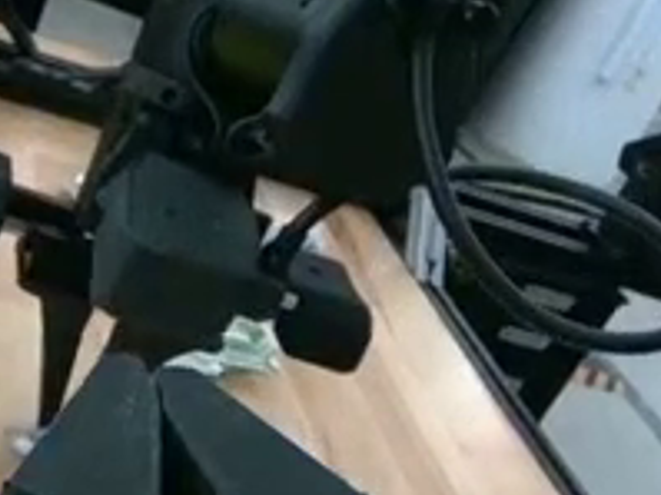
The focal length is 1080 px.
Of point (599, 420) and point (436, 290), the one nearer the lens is point (436, 290).
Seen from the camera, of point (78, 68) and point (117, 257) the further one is point (78, 68).
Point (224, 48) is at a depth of 36.5 centimeters.
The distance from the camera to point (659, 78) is 415.5 centimeters.
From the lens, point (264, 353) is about 61.7 centimeters away.
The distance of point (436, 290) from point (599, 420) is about 215.8 centimeters.
